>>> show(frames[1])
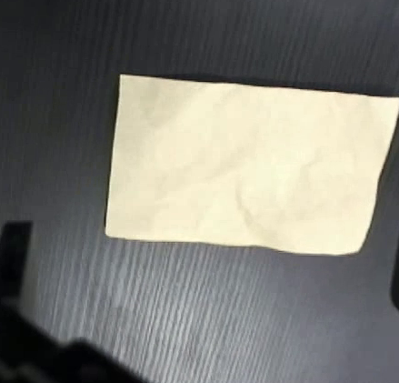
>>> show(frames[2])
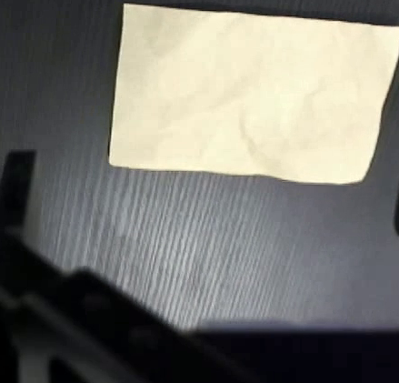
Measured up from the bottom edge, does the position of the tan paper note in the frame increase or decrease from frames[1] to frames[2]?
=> Increase.
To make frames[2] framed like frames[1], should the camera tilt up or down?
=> Up.
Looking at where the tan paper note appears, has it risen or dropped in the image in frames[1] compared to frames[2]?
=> Dropped.
